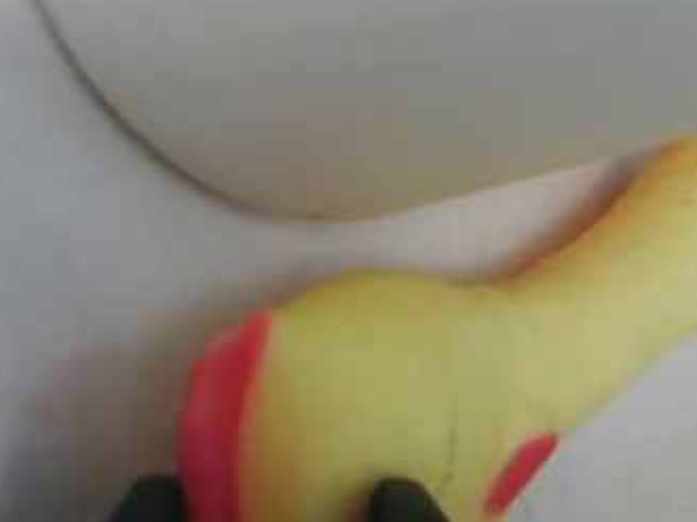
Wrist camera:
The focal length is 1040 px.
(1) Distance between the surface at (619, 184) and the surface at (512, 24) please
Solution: About 13.5 cm
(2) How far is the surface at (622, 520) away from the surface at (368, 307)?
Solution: About 10.3 cm
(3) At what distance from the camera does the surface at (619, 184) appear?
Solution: About 22.8 cm
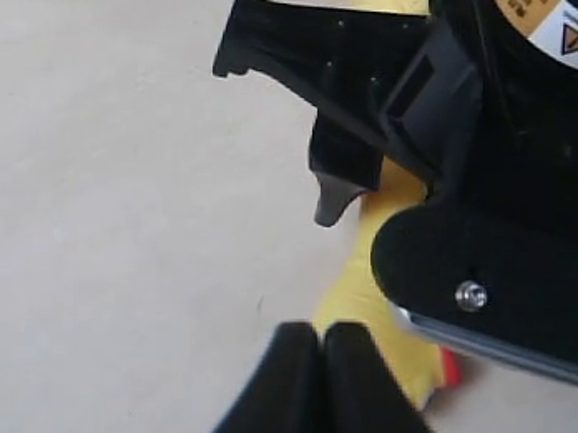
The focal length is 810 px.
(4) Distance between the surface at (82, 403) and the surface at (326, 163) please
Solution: About 14.1 cm
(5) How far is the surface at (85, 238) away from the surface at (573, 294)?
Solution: About 24.3 cm
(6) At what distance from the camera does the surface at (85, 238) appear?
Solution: About 36.4 cm
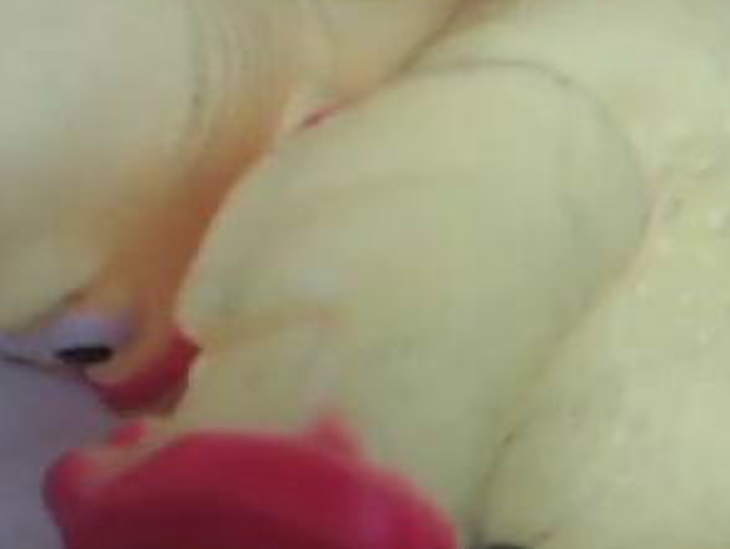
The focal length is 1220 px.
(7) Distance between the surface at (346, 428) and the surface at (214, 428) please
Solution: About 1.1 cm
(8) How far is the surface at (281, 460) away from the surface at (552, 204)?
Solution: About 3.8 cm
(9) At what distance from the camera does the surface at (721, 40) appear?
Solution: About 13.5 cm
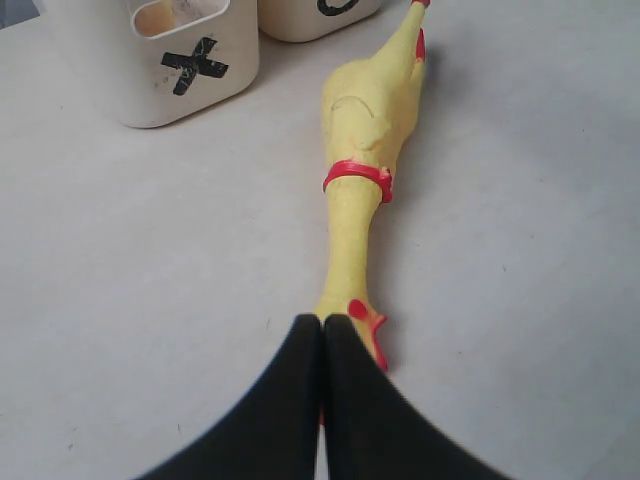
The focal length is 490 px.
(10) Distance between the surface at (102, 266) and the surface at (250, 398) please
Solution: About 32.3 cm
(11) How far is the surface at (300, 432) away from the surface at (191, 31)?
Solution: About 38.4 cm
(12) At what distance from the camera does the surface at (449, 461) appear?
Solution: About 6.3 cm
